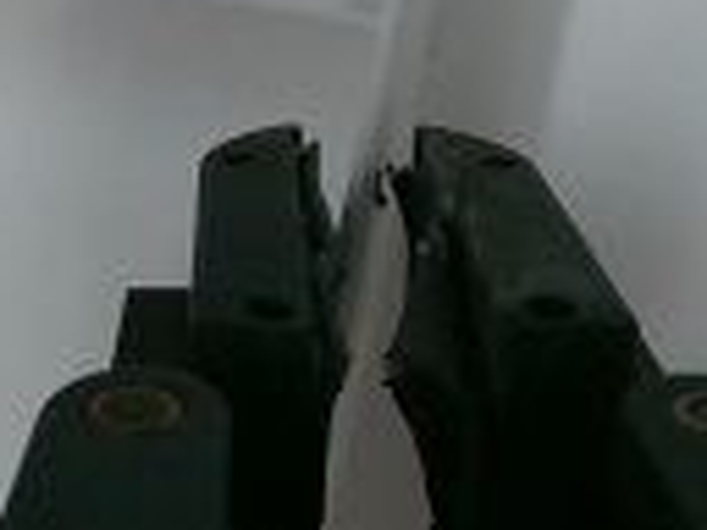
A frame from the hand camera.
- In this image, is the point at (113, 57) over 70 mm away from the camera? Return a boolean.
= True
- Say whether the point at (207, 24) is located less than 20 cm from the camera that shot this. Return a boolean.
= True
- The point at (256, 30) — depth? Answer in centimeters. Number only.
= 13.4
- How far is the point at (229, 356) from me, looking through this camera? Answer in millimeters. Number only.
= 77
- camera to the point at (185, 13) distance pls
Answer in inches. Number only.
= 5.4
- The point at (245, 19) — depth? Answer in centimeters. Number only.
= 13.5
